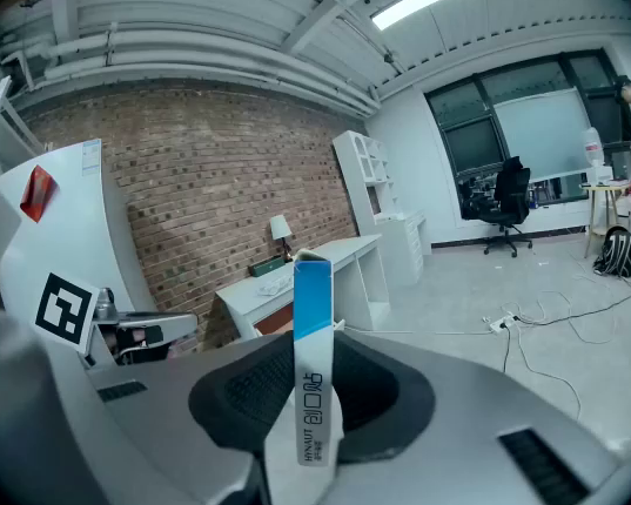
- Between the box at (313,350) and pixel (387,177), which is at greater depth?
[A] pixel (387,177)
[B] the box at (313,350)
- A
- What's the distance from my viewpoint to pixel (304,384)?
[A] 18.3 centimeters
[B] 5.1 centimeters
[C] 9.6 centimeters
- C
- For this image, determine the depth of pixel (220,342).
[A] 181.9 centimeters
[B] 116.9 centimeters
- B
- What is the distance between the box at (313,350) and pixel (337,155), measured point to point?
[A] 137.9 centimeters
[B] 247.5 centimeters
- B
